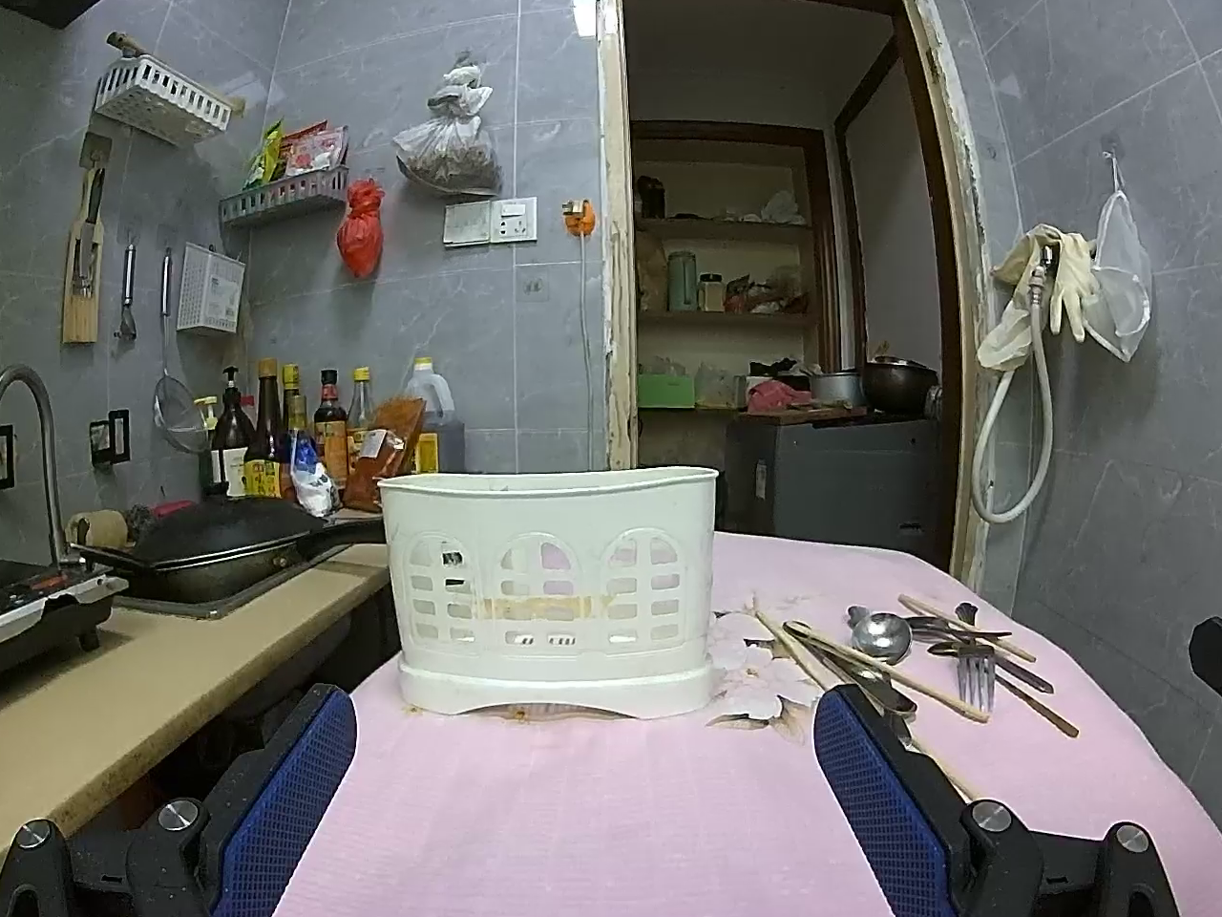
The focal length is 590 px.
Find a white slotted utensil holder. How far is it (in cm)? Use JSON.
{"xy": [558, 586], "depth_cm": 30.1}
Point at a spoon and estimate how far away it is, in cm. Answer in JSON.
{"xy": [882, 634], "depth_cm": 36.2}
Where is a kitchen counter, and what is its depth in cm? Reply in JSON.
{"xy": [99, 706], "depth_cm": 27.1}
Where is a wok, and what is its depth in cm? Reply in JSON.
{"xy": [223, 543], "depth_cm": 57.3}
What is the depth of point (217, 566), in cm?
54.2
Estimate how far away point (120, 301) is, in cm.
67.8
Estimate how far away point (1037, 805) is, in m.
0.183
